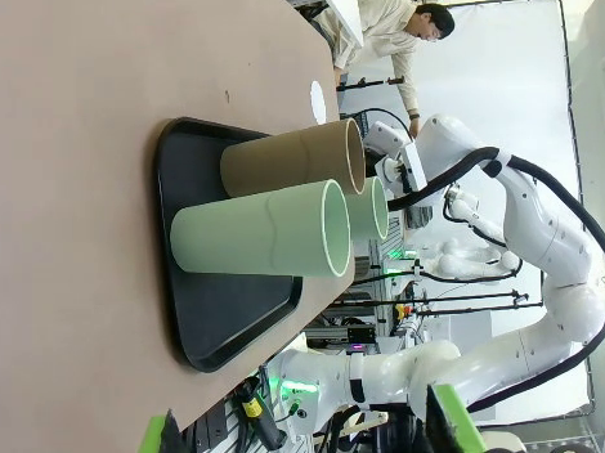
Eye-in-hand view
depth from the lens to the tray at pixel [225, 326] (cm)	52
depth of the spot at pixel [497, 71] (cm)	317
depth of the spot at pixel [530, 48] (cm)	306
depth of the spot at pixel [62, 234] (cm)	31
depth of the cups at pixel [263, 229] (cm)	40
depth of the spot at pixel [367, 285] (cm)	241
